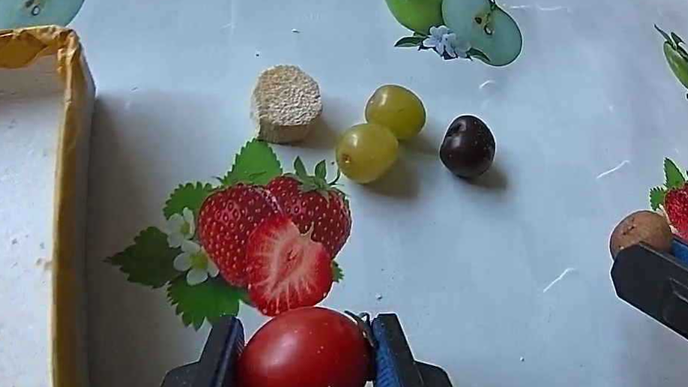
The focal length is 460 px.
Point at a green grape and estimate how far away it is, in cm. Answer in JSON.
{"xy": [392, 107], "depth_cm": 18.9}
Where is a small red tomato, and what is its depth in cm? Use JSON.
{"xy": [304, 364], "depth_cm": 10.2}
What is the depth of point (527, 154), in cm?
21.3
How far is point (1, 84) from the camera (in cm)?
17.3
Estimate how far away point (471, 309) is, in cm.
17.5
